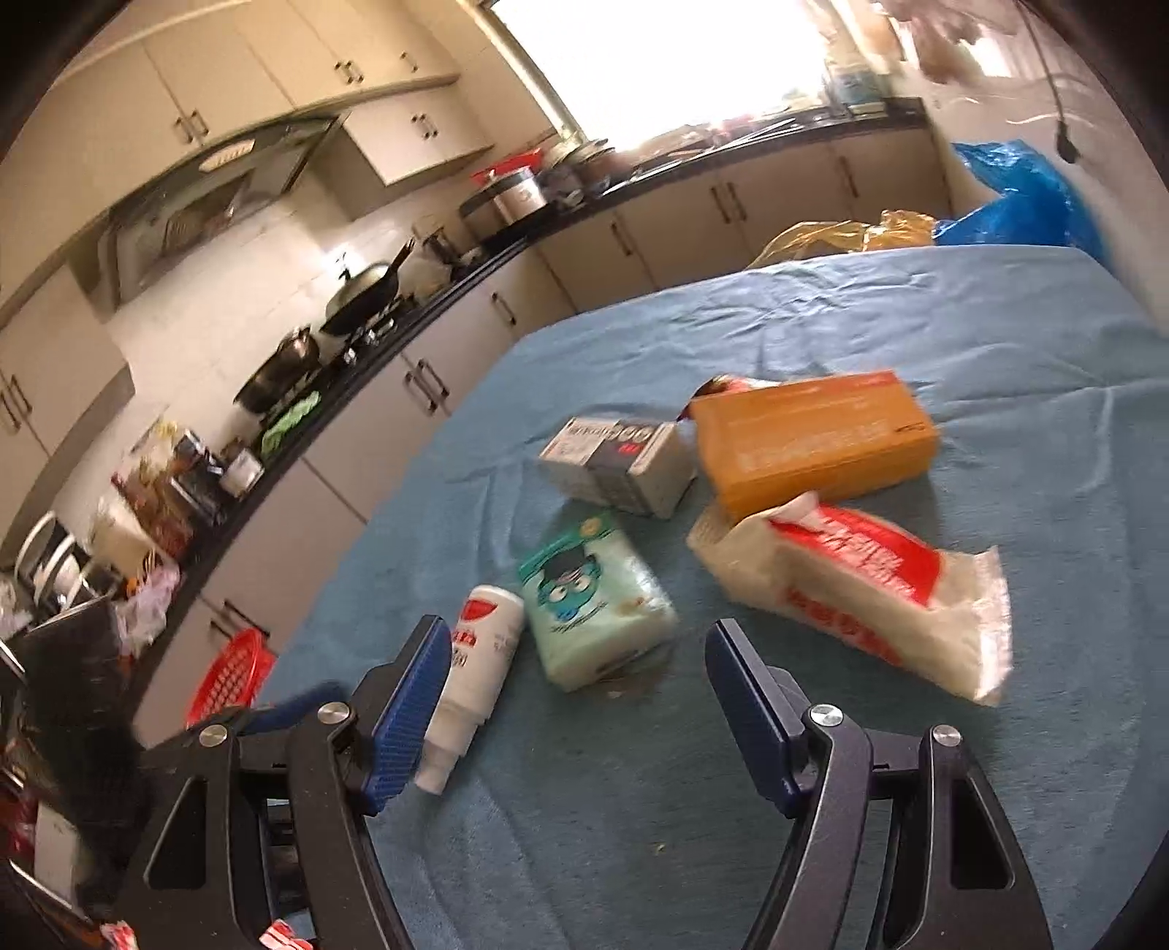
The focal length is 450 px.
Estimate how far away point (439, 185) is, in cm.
171.7
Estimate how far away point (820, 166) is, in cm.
85.3
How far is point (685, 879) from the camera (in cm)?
10.2
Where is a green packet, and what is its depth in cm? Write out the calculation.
Position in the image: (592, 600)
Edges: (532, 636), (649, 568)
Size in pixels = sqrt((649 - 532)**2 + (636 - 568)**2) = 135 px
Actual size ~ 5.7 cm
Distance from the camera = focal length * actual size / size in pixels = 450 * 5.7 / 135 = 19.0 cm
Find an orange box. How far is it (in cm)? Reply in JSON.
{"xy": [812, 439], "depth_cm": 15.8}
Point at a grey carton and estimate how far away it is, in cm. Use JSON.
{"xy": [622, 461], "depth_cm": 21.3}
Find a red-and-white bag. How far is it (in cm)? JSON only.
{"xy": [863, 585], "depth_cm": 10.8}
